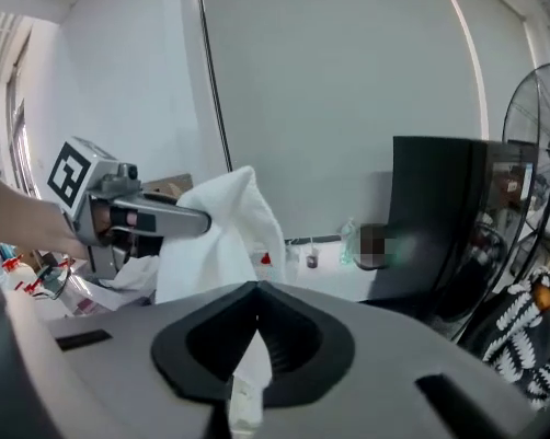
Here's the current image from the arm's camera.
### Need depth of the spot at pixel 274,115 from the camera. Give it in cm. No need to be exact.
73

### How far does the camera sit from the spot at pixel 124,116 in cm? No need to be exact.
54

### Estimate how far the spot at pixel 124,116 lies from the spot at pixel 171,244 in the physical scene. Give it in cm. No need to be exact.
92

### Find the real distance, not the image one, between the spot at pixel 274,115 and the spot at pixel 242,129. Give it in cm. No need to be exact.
18

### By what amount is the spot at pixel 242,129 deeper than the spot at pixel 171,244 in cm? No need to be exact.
61

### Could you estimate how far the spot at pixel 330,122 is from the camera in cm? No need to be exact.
73

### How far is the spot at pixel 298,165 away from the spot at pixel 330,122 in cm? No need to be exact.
28

